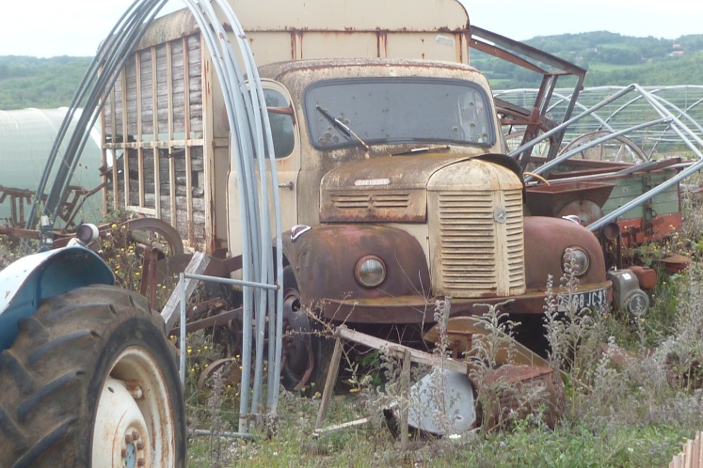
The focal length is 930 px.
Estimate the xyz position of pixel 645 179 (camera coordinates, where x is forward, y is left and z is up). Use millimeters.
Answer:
(9722, -3074, 576)

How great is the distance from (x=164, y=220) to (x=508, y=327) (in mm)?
4043

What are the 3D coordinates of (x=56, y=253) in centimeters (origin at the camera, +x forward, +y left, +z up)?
(356, 112, -7)

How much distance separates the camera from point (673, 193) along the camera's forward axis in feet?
33.1

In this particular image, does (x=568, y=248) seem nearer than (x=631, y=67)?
Yes

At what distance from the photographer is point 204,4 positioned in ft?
23.3

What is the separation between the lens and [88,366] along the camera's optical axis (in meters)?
3.15

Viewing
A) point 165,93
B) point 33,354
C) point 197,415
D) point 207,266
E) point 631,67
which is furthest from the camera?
point 631,67

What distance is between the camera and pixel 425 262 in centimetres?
649

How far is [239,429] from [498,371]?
63.6 inches

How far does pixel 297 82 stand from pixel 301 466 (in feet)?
11.7

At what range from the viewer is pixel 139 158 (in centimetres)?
990

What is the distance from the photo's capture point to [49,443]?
2919 millimetres

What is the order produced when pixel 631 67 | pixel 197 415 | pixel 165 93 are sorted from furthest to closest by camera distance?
pixel 631 67, pixel 165 93, pixel 197 415

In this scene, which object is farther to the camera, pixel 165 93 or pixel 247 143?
pixel 165 93

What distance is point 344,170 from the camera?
23.4 ft

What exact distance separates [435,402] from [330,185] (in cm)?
236

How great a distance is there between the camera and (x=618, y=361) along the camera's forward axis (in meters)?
6.04

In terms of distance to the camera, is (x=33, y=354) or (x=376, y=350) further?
(x=376, y=350)

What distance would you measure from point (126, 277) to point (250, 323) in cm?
204

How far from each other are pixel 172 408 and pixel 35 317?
81 cm

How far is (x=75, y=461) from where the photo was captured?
2.98 m

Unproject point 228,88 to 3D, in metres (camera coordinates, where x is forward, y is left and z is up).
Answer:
(6.93, 0.92, 1.08)
